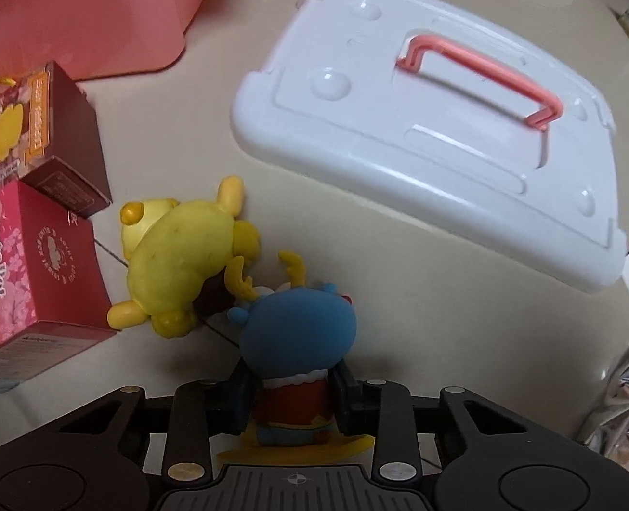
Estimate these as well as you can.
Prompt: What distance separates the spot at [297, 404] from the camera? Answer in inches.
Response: 4.3 in from the camera.

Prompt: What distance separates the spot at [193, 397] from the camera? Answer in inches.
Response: 3.3 in from the camera.

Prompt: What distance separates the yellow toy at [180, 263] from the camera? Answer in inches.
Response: 5.5 in from the camera.

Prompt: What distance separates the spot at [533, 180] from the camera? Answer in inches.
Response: 7.3 in from the camera.

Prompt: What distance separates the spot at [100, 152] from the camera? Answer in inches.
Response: 7.6 in from the camera.

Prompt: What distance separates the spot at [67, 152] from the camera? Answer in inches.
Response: 5.7 in from the camera.

